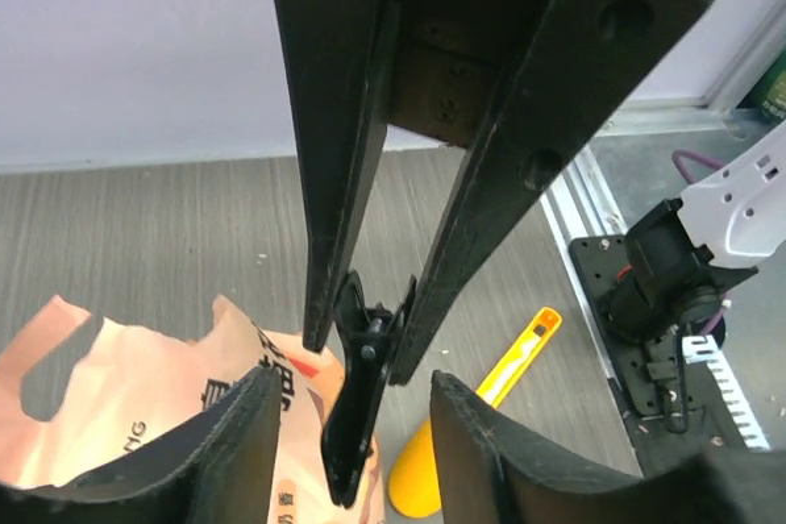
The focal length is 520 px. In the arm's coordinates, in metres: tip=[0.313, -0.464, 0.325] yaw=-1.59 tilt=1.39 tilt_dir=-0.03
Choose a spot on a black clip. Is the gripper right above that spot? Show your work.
Black clip: pixel (369, 329)
Spot straight below the gripper: (354, 382)
Error right in the image ≈ 0.005 m
Error up in the image ≈ 0.017 m
Image right, in the arm's axes = (cos(yaw), sin(yaw)) = (cos(-1.59), sin(-1.59)) = (-0.019, -1.000)
Image up, in the arm's axes = (-sin(yaw), cos(yaw)) = (1.000, -0.019)
Move = error right × image right + error up × image up = 0.005 × (-0.019, -1.000) + 0.017 × (1.000, -0.019) = (0.017, -0.005) m
Goal = tip + move = (0.313, -0.464) + (0.017, -0.005) = (0.330, -0.469) m
Distance to move = √(0.017² + (-0.005)²) = 0.018 m
Lined up (within 0.02 m)? 0.018 < 0.02, so yes
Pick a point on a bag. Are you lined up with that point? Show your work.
Bag: pixel (144, 381)
Spot straight below the gripper: (354, 382)
Error right in the image ≈ -0.110 m
Error up in the image ≈ 0.049 m
Image right, in the arm's axes = (cos(yaw), sin(yaw)) = (cos(-1.59), sin(-1.59)) = (-0.019, -1.000)
Image up, in the arm's axes = (-sin(yaw), cos(yaw)) = (1.000, -0.019)
Move = error right × image right + error up × image up = -0.110 × (-0.019, -1.000) + 0.049 × (1.000, -0.019) = (0.051, 0.109) m
Goal = tip + move = (0.313, -0.464) + (0.051, 0.109) = (0.364, -0.355) m
Distance to move = √(0.051² + 0.109²) = 0.120 m
Lined up (within 0.02 m)? 0.120 ≥ 0.02, so no
